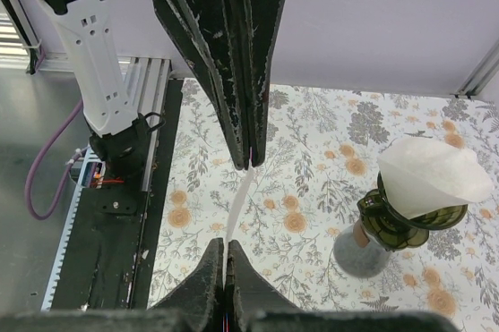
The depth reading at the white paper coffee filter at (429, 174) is 39.5 cm.
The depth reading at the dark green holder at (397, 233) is 47.0 cm.
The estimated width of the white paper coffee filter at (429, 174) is 11.1 cm.
